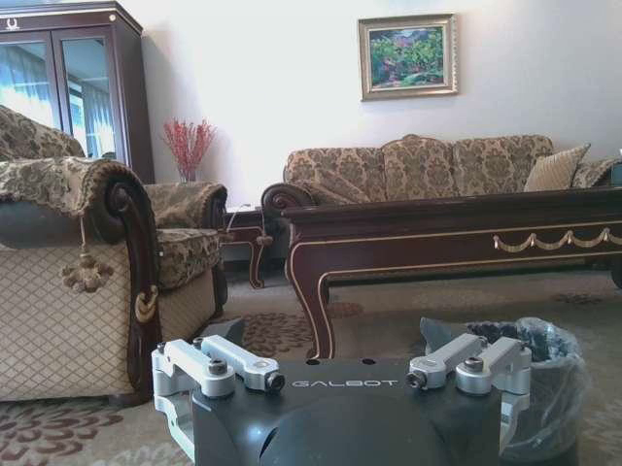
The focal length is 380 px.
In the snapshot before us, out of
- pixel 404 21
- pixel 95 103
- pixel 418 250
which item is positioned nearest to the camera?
pixel 418 250

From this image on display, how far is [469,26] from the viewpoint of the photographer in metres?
3.038

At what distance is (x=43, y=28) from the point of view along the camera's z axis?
2.665 meters

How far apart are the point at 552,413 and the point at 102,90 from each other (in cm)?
318.5

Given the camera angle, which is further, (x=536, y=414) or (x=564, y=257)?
(x=564, y=257)

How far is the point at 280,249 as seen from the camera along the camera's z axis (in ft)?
9.212

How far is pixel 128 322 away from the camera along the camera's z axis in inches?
38.90

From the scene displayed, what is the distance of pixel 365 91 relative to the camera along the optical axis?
121.44 inches

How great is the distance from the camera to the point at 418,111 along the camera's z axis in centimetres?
310.1

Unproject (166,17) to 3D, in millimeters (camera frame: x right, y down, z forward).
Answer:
(-1169, -1783, 3055)

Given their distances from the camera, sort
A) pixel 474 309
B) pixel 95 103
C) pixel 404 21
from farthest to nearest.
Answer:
pixel 404 21 > pixel 95 103 > pixel 474 309

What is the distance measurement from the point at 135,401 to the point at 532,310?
5.001 ft

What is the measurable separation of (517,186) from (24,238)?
2800 millimetres

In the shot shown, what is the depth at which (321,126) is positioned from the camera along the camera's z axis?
10.234 feet

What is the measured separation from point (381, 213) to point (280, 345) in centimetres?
65.9

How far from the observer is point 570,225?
1098mm

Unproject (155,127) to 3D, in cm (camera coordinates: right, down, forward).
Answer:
(-128.8, -91.4, 312.9)

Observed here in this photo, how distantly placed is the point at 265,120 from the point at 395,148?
106.7 centimetres

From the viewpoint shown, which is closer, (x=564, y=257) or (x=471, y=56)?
(x=564, y=257)

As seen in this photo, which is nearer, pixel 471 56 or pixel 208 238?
pixel 208 238

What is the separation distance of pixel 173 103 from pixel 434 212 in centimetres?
271.6

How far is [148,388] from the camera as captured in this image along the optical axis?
3.215 ft

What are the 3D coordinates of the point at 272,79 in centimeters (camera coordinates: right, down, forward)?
(-31.7, -129.6, 308.9)
